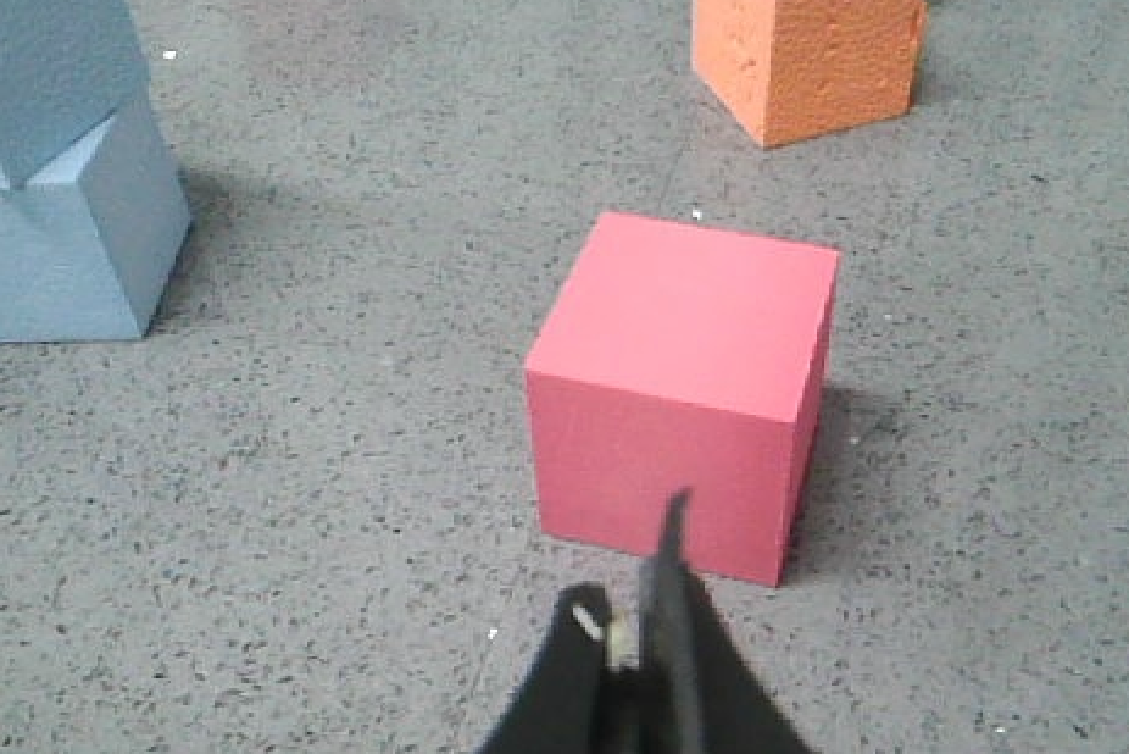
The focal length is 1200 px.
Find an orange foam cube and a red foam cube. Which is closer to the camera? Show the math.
Orange foam cube: at (810, 13), depth ≈ 39.9 cm
Red foam cube: at (676, 362), depth ≈ 26.6 cm
Depths: 26.6 < 39.9
Closer: red foam cube
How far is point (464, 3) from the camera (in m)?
0.517
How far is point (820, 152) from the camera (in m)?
0.429
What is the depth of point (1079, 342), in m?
0.353
